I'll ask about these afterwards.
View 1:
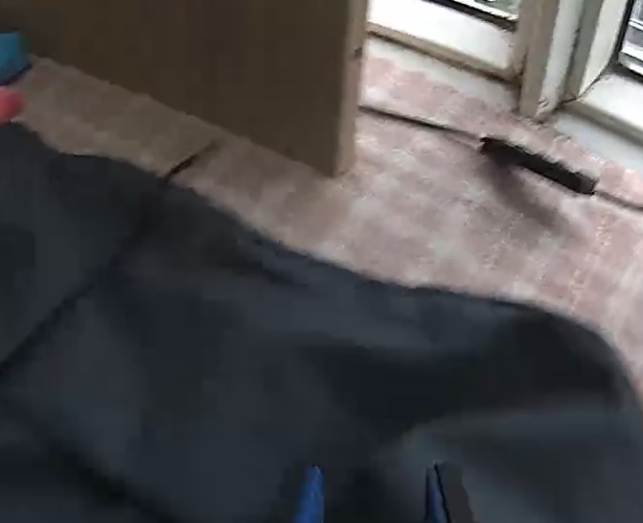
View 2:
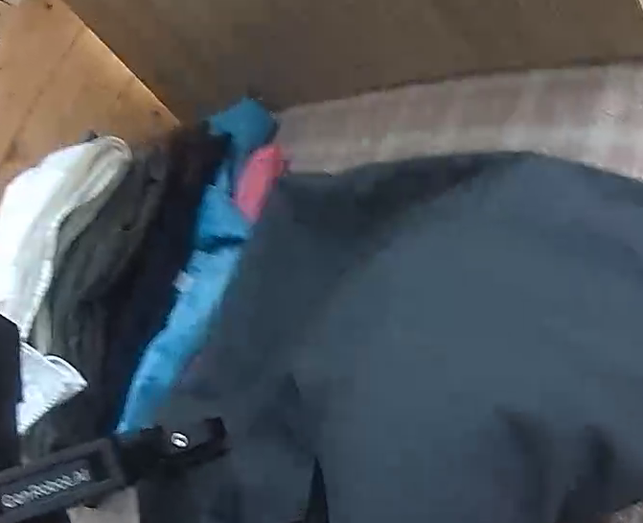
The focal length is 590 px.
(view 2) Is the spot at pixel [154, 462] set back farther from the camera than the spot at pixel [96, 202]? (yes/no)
no
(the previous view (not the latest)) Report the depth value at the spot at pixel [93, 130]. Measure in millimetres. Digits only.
408
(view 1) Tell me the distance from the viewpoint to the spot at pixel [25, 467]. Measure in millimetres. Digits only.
220
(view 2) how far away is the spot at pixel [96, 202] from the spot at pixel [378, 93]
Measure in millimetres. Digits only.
239
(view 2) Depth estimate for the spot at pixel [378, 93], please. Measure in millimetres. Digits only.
430
